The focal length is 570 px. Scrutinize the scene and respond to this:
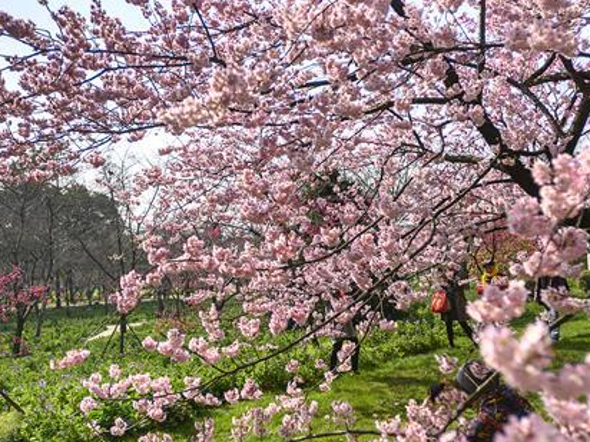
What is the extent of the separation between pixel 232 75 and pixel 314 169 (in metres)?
2.00

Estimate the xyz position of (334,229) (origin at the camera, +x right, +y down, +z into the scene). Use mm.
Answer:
(376, 95, 5435)

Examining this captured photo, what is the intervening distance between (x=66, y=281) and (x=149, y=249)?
32656mm

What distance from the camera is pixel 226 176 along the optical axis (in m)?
7.66

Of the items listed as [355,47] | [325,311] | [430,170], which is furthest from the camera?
[325,311]

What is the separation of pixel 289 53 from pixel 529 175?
234 centimetres

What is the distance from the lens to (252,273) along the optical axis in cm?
588

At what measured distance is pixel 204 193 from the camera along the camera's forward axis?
8.24 m

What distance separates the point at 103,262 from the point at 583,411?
101ft

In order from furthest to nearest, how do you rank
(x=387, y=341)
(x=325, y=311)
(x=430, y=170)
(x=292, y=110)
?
(x=387, y=341) → (x=325, y=311) → (x=430, y=170) → (x=292, y=110)

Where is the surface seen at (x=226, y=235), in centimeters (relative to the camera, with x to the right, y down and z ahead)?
(-147, 33, 1215)

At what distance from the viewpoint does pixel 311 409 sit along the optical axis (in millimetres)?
4822

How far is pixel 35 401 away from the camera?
934cm

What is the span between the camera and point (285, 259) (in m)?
5.95

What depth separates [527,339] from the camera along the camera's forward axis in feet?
5.17

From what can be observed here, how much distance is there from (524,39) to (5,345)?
1926cm

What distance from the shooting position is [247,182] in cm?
583

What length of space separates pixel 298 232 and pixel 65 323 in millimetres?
22339

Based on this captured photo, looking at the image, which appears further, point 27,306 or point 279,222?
point 27,306

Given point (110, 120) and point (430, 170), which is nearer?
point (110, 120)

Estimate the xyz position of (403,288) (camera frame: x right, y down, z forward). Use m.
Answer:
(1.56, 0.99, 8.17)

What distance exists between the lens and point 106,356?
14687mm

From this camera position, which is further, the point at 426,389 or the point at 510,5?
the point at 426,389
